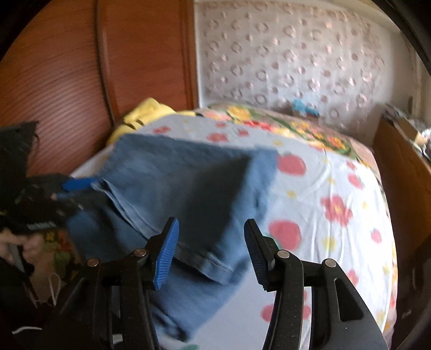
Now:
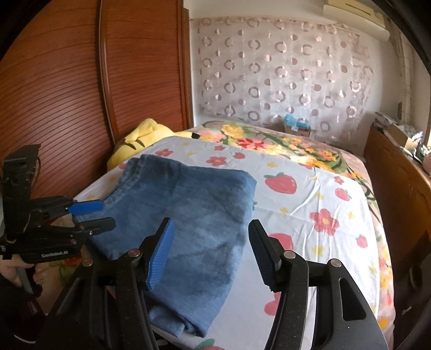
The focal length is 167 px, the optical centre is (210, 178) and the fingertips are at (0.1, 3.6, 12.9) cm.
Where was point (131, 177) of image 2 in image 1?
[123, 155]
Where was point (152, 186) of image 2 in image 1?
[144, 164]
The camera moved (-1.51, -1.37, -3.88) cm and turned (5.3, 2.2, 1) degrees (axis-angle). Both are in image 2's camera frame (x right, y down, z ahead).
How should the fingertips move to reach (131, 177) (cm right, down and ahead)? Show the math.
Same point in image 1: (123, 155)
Lens distortion: too large to triangulate
Depth by eye: about 31.3 cm
Right of the camera: about -16.3 cm
Down from the camera: about -0.2 cm
From the fingertips = (right, down, depth) - fingertips = (-16.3, -0.2, 31.3) - (0.1, 3.6, 12.9) = (-16.4, -3.8, 18.4) cm
Between the fingers? no
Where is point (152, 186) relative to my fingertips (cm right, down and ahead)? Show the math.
Same point in image 1: (144, 164)
Lens distortion: too large to triangulate
Depth by eye: about 29.3 cm
Right of the camera: about -10.7 cm
Down from the camera: about 1.6 cm
From the fingertips = (right, down, depth) - fingertips = (-10.7, 1.6, 29.3) - (0.1, 3.6, 12.9) = (-10.8, -2.0, 16.4) cm
Between the fingers? no
